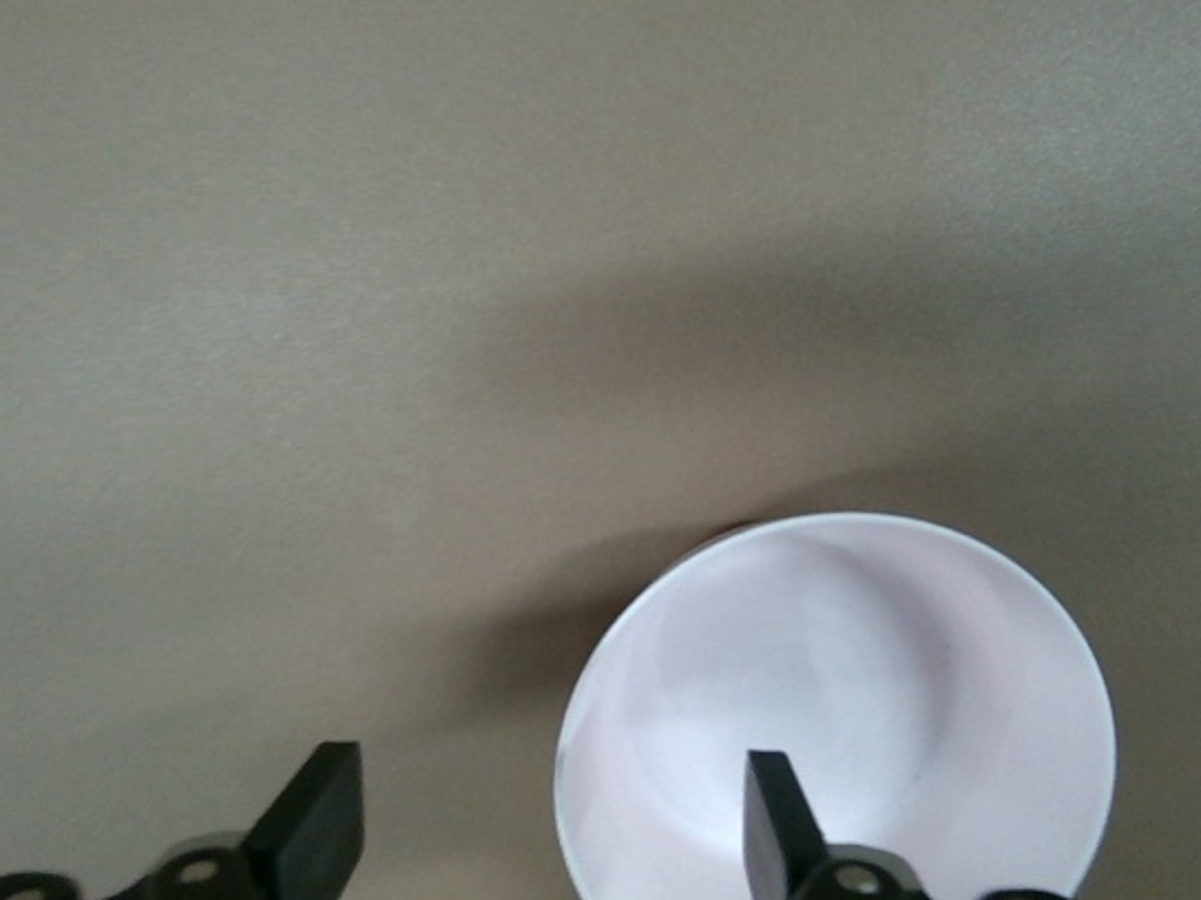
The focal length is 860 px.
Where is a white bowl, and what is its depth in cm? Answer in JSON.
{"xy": [881, 649], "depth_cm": 21.6}
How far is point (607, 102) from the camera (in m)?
0.197
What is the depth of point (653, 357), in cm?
20.7
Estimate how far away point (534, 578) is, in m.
0.216
